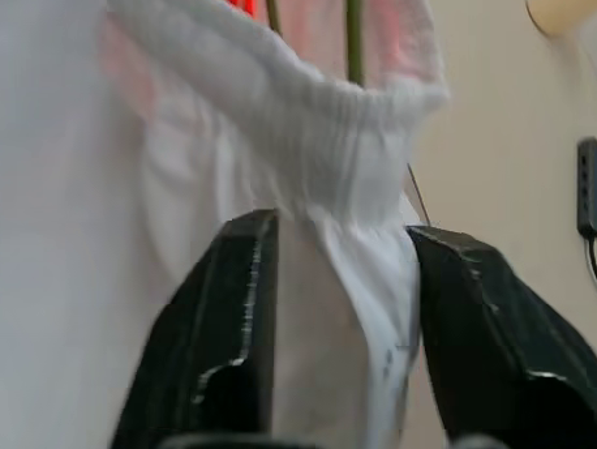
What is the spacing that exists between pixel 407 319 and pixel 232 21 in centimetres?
6.4

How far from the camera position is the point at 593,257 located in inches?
18.55

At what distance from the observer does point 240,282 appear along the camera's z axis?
70 millimetres

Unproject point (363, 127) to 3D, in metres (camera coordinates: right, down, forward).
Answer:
(0.011, -0.016, 0.085)

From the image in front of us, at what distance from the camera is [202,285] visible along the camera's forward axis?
0.07 metres

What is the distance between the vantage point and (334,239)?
3.40 inches

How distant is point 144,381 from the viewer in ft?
0.20

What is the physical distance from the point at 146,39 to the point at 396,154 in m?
0.07

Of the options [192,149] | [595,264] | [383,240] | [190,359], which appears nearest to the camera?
[190,359]

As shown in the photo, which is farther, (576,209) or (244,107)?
(576,209)

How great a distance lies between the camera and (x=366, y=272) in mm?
84

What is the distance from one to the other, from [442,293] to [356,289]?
0.044ft

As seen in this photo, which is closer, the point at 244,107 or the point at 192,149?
the point at 244,107

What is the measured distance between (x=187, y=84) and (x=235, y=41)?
22mm

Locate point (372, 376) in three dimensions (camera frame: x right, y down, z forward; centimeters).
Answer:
(1.2, 2.4, 8.4)

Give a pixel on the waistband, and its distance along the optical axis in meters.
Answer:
[336, 149], 0.086 meters

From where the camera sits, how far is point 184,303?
0.227 feet

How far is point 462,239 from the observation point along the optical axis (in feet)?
0.27
